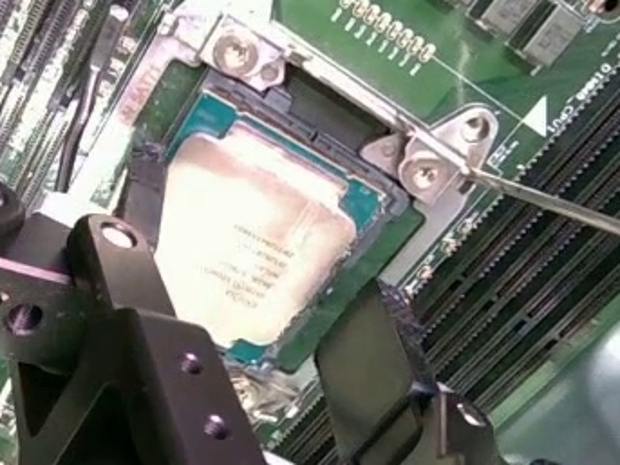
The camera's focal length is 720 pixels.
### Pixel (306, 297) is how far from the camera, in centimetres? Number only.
16.5

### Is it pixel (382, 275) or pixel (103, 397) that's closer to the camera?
pixel (103, 397)

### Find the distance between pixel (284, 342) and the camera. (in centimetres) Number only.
17.4

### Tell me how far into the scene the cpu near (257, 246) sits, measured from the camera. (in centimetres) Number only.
15.7

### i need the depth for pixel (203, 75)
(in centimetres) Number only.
14.5

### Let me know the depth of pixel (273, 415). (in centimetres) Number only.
18.5

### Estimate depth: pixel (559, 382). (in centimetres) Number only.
19.1

